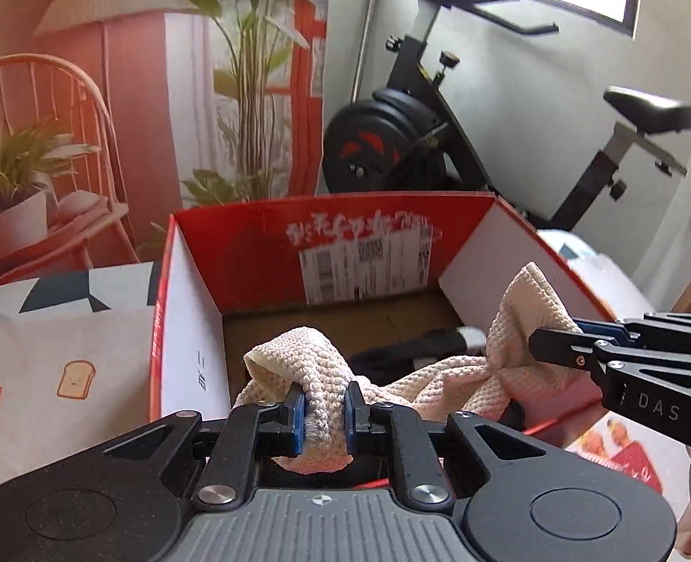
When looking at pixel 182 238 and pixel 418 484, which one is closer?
pixel 418 484

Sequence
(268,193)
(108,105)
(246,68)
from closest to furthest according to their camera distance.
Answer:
(108,105)
(246,68)
(268,193)

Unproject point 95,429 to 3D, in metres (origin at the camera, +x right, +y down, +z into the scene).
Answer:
(-0.195, 0.114, 0.213)

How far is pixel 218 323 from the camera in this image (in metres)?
0.289

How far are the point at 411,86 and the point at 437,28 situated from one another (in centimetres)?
32.3

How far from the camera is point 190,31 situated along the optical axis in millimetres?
439

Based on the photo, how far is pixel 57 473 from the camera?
1.91 inches

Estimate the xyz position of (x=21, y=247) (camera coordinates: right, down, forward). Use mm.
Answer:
(-511, -64, 396)

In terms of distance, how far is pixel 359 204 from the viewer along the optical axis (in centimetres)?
27.6

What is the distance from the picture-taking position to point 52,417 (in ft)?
0.685

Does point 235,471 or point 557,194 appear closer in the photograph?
point 235,471

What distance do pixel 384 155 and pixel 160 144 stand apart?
55.0 cm

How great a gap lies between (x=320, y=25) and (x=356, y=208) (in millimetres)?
578

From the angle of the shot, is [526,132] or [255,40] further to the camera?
[526,132]

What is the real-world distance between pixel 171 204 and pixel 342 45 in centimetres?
78.3

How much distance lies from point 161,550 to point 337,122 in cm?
100.6

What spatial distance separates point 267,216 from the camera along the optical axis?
25.8 centimetres

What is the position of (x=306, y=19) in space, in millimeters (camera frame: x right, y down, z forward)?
(-67, -521, 571)

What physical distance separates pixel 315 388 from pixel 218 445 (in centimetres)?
5.9

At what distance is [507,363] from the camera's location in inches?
6.93

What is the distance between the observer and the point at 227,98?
566 millimetres

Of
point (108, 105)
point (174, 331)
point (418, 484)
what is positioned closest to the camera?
point (418, 484)

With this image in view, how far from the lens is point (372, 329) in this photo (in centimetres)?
32.3
